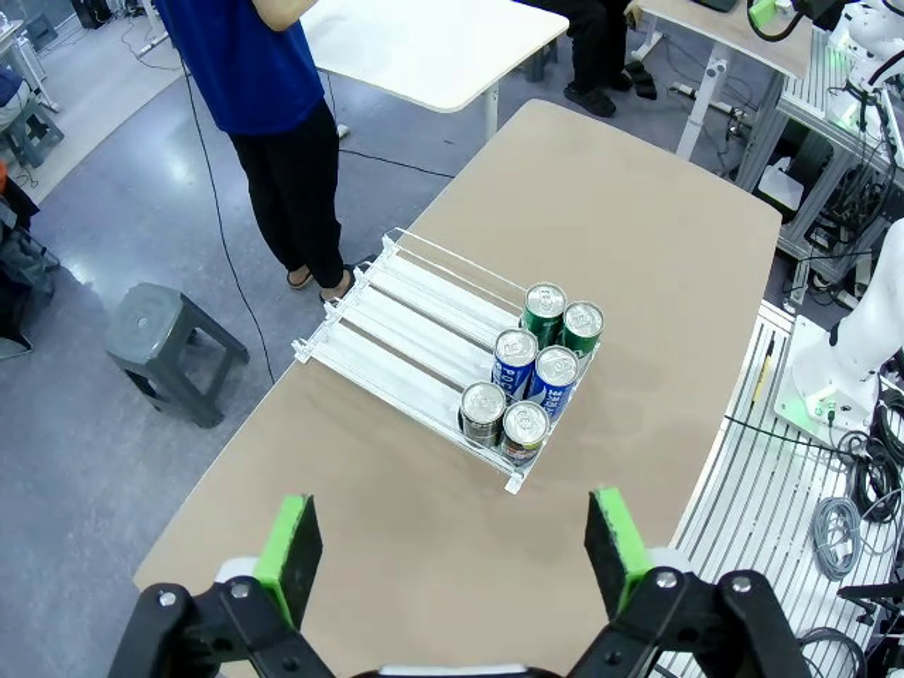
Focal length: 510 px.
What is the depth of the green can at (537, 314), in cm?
61.2
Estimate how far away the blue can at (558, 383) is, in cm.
59.7
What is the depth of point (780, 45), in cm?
123.7
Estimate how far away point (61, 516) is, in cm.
142.6
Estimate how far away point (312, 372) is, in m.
0.735
